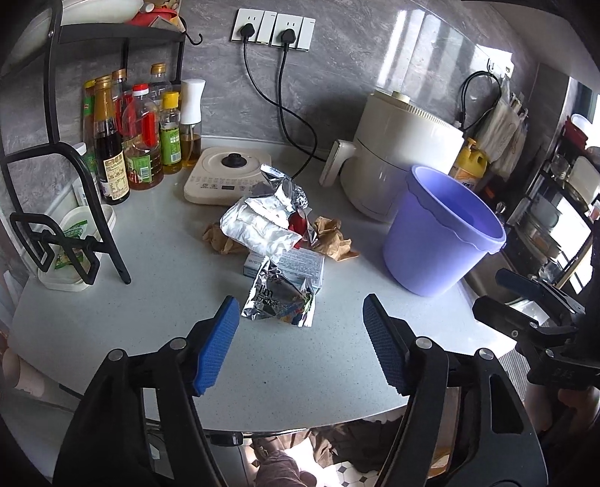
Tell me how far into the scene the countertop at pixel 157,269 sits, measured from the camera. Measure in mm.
Approximately 282 millimeters.

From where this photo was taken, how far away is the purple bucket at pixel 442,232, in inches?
Close to 10.2 inches.

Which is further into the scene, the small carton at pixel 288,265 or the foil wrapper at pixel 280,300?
The small carton, by depth.

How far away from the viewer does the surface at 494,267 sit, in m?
I'd say 0.489 meters.

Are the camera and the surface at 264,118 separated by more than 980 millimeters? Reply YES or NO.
NO

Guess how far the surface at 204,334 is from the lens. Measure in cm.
About 8.1 centimeters.

